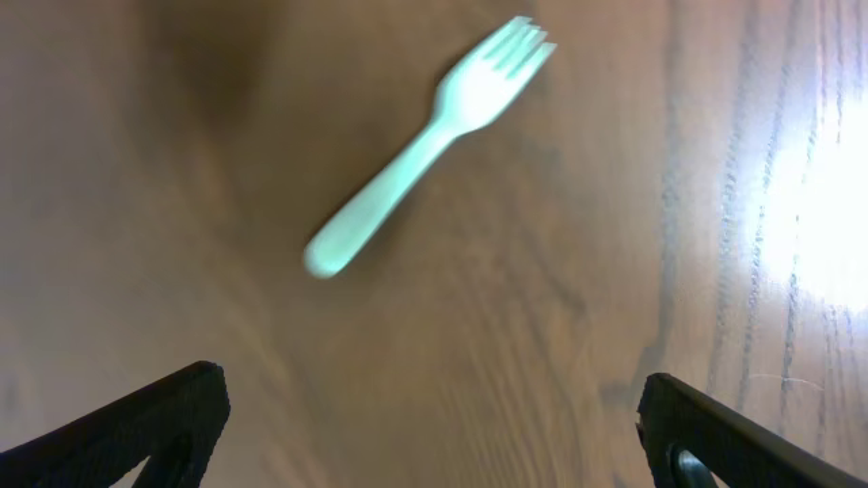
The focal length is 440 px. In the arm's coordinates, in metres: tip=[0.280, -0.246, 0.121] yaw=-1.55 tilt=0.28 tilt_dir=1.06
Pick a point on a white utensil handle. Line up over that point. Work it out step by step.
White utensil handle: at (339, 241)
Going straight down, the gripper lands at: (495, 241)
Error right in the picture ≈ -0.081 m
Error up in the picture ≈ -0.005 m
Picture right, in the arm's axes = (cos(yaw), sin(yaw)) = (cos(-1.55), sin(-1.55)) = (0.021, -1.000)
Picture up, in the arm's axes = (-sin(yaw), cos(yaw)) = (1.000, 0.021)
Move = error right × picture right + error up × picture up = -0.081 × (0.021, -1.000) + (-0.005) × (1.000, 0.021) = (-0.007, 0.081) m
Goal = tip + move = (0.280, -0.246) + (-0.007, 0.081) = (0.273, -0.165) m
Distance to move = √((-0.007)² + 0.081²) = 0.081 m
Lined up already (within 0.02 m)? 0.081 ≥ 0.02, so no
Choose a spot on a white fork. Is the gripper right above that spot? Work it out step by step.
White fork: at (483, 83)
Going straight down, the gripper lands at: (495, 241)
Error right in the picture ≈ -0.007 m
Error up in the picture ≈ 0.073 m
Picture right, in the arm's axes = (cos(yaw), sin(yaw)) = (cos(-1.55), sin(-1.55)) = (0.021, -1.000)
Picture up, in the arm's axes = (-sin(yaw), cos(yaw)) = (1.000, 0.021)
Move = error right × picture right + error up × picture up = -0.007 × (0.021, -1.000) + 0.073 × (1.000, 0.021) = (0.073, 0.009) m
Goal = tip + move = (0.280, -0.246) + (0.073, 0.009) = (0.353, -0.237) m
Distance to move = √(0.073² + 0.009²) = 0.074 m
Lined up (within 0.02 m)? 0.074 ≥ 0.02, so no
